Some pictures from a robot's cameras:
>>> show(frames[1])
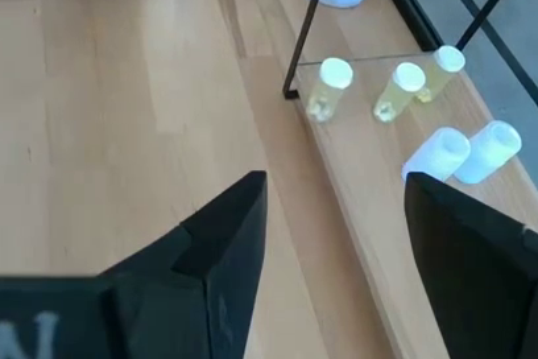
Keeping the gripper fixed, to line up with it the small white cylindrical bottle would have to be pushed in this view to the left.
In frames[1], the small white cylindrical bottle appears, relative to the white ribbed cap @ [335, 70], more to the right.
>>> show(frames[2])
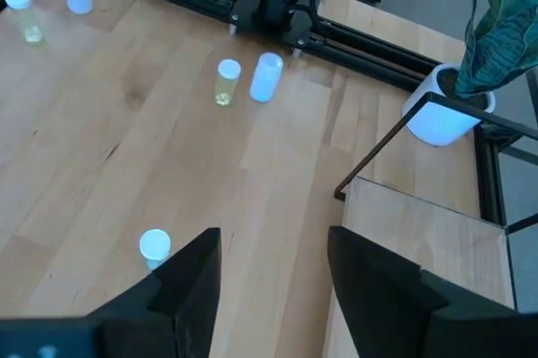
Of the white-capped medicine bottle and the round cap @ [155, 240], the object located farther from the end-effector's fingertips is the white-capped medicine bottle.
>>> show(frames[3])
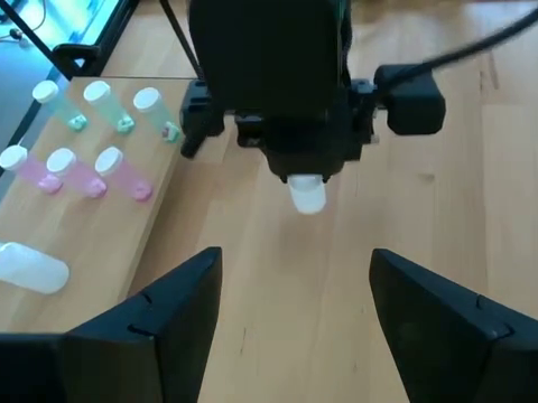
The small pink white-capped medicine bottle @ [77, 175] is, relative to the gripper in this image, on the left.
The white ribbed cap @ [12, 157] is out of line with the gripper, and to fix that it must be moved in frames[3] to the right.
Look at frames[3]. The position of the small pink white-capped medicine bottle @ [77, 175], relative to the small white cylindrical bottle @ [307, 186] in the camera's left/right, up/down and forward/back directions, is 223 mm to the left, 12 mm up and 26 mm forward.
